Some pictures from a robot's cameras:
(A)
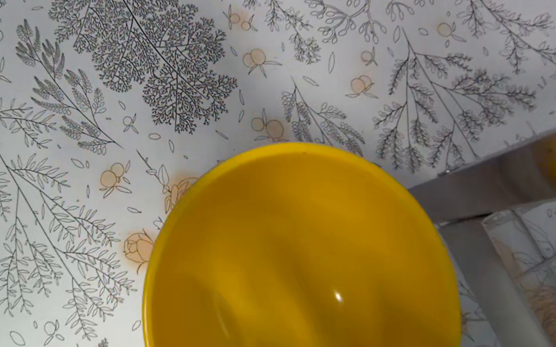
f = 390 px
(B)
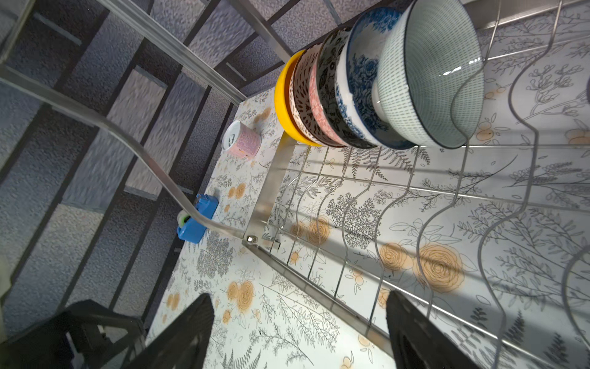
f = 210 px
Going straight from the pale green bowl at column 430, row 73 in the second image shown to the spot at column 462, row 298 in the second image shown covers 0.184 metres.
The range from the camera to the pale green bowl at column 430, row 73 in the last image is 0.189 metres.
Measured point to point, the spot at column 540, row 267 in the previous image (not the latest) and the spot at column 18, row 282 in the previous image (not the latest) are 0.299 metres apart.
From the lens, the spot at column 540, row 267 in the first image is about 0.260 metres away.
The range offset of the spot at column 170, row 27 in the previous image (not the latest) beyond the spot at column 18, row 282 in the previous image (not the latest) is 0.051 metres.
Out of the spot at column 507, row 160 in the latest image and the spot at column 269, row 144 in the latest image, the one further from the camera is the spot at column 269, row 144 in the latest image.
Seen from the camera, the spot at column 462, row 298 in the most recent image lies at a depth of 0.172 metres.
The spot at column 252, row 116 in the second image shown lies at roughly 0.599 metres from the camera.
